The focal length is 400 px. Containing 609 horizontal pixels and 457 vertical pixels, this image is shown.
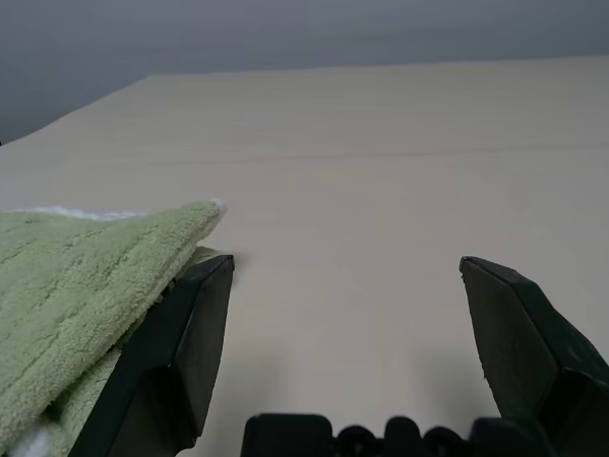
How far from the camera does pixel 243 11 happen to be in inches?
32.54

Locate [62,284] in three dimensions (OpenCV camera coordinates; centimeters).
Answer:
(-9.5, 2.2, 15.8)

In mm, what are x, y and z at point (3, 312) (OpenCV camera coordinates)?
(-109, 30, 146)

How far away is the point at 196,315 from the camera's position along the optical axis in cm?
8.8

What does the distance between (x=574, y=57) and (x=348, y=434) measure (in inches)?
42.28

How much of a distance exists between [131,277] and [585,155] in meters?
0.41

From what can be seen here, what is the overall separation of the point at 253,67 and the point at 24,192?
0.65m

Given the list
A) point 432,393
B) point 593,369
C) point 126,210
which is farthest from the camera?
point 126,210

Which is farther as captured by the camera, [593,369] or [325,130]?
[325,130]

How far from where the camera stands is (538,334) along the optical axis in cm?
8.0

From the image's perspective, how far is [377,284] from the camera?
21.1cm

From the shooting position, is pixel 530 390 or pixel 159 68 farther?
pixel 159 68

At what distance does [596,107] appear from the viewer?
0.53 m

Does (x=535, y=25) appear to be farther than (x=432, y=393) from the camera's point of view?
Yes

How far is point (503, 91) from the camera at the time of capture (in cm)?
62.9

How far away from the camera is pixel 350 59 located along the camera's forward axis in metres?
0.86

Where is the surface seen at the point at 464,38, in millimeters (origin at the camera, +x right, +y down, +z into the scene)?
(334, -399, 829)

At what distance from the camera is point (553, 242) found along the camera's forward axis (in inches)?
9.47

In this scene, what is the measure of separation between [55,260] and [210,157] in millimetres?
254

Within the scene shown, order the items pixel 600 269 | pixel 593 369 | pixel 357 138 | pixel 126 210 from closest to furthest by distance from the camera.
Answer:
pixel 593 369
pixel 600 269
pixel 126 210
pixel 357 138

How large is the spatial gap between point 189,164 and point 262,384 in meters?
0.29

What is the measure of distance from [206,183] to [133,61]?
0.70m

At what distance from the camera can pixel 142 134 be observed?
0.51 meters
